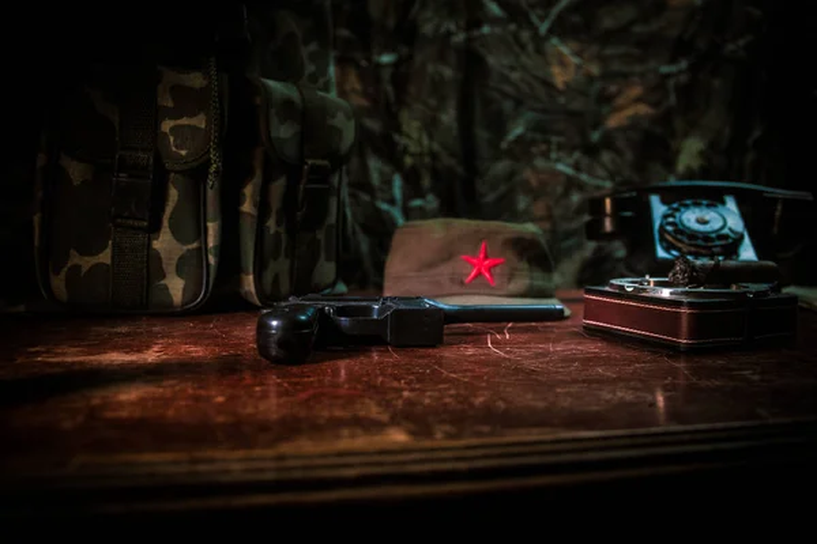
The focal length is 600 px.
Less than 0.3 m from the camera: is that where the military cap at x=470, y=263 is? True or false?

False.

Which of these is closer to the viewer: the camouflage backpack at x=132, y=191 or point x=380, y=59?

The camouflage backpack at x=132, y=191.

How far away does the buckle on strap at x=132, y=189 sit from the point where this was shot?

0.614 m.

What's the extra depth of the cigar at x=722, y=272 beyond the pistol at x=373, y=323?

0.089 m.

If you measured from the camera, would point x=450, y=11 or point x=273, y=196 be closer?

Point x=273, y=196.

